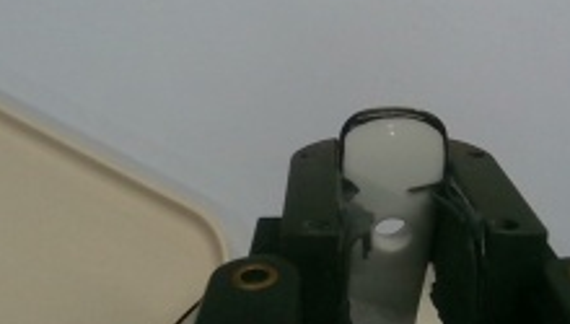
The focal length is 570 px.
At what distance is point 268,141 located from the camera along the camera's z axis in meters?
0.299

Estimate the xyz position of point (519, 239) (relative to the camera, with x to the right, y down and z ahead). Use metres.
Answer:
(0.032, 0.011, 0.074)

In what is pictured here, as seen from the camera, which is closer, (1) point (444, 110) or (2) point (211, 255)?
(2) point (211, 255)

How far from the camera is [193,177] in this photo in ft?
0.964

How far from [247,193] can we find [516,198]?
0.212 meters

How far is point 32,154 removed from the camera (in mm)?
302

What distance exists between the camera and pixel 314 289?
0.258 feet

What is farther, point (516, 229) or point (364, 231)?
point (364, 231)

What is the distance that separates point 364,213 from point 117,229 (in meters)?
0.209

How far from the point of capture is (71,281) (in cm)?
27.5

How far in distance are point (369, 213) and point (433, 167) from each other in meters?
0.014

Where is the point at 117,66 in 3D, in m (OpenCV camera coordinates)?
(-0.092, -0.054, 0.323)

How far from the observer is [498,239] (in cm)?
7.4

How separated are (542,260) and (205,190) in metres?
0.228

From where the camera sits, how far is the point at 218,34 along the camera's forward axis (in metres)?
0.327

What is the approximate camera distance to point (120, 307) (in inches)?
10.55

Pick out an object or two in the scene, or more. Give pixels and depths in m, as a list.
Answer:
- white spoon [387,167]: 0.096 m
